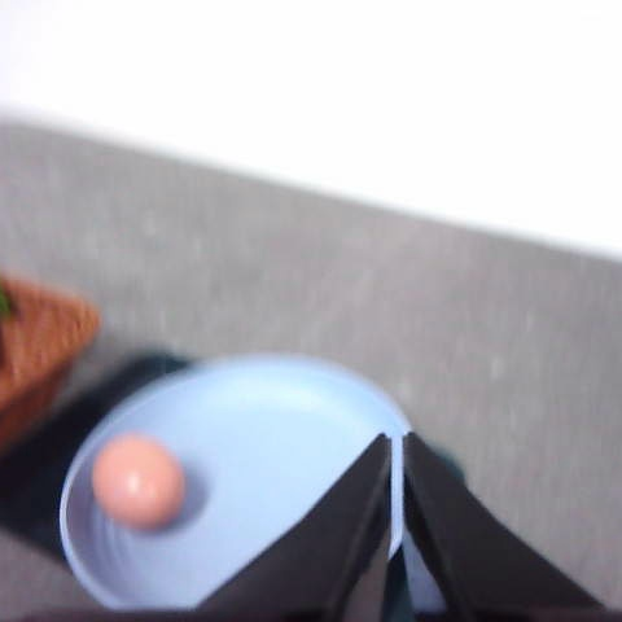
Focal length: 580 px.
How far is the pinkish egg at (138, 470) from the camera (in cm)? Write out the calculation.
True size ~ 5.0 cm
Opposite edges: (138, 434), (138, 528)
Size in pixels = 528 - 434 = 94 px
Depth = focal length * true size / size in pixels = 580 * 5.0 / 94 = 30.9 cm
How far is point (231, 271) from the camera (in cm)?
59.5
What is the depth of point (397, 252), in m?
0.668
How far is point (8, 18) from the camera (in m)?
0.834
